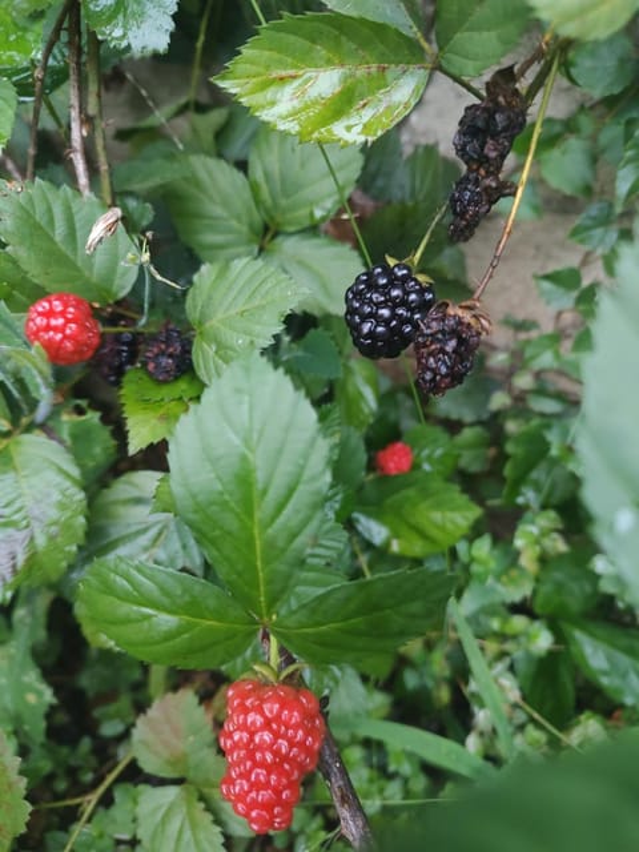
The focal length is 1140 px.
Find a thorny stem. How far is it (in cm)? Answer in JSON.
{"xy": [521, 184], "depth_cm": 20.9}
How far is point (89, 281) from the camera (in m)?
0.242
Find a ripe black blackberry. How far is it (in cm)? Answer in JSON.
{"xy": [386, 309], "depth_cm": 21.4}
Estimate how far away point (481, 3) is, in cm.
21.3
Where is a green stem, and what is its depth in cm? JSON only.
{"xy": [97, 116], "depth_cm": 25.5}
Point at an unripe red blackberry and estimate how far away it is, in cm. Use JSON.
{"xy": [268, 750], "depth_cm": 19.6}
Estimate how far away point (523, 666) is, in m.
0.303
